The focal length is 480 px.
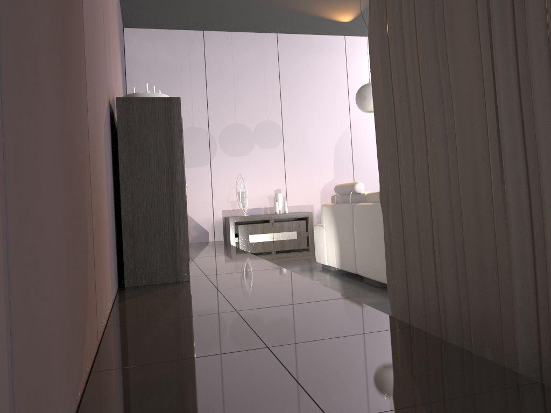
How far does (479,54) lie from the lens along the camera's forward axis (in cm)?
145

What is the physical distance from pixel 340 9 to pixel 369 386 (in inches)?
212

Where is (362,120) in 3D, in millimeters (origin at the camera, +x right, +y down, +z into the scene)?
(1243, -893, 6774)

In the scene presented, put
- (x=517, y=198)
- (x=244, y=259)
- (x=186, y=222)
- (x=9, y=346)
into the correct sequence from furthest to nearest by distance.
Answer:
(x=244, y=259), (x=186, y=222), (x=517, y=198), (x=9, y=346)

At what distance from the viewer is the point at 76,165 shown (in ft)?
4.14

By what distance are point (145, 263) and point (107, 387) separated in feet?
5.07

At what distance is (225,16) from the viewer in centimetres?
580

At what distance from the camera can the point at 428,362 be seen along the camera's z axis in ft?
4.03

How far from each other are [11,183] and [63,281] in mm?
414

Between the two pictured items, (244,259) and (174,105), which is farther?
(244,259)

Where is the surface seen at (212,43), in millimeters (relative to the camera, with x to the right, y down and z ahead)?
(-824, -1836, 6263)

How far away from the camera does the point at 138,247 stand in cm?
269

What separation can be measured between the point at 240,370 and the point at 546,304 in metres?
0.82

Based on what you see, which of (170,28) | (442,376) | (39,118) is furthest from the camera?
(170,28)

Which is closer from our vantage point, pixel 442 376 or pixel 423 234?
pixel 442 376

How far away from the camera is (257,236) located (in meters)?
5.86

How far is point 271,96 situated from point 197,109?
1014mm

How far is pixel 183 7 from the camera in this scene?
18.0ft

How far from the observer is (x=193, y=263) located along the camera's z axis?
139 inches

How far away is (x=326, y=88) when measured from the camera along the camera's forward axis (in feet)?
21.8

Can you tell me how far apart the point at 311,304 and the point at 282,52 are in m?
5.08

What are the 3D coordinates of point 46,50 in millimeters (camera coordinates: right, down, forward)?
(-449, -260, 935)

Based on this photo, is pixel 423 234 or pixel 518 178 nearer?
pixel 518 178
